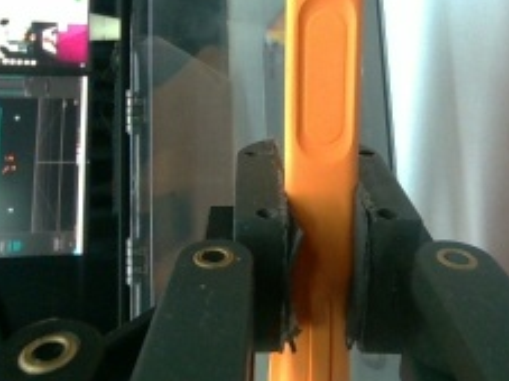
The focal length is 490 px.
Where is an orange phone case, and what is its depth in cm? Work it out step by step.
Pixel: (310, 162)
Edges: (285, 148), (356, 151)
Apparent span = sqrt((356 - 285)^2 + (151 - 148)^2) = 71 px
True span: about 1.2 cm
Distance = focal length * true span / apparent span = 490 * 1.2 / 71 = 8.3 cm
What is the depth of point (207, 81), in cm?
18.0
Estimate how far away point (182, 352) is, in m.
0.054
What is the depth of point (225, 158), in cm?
17.8
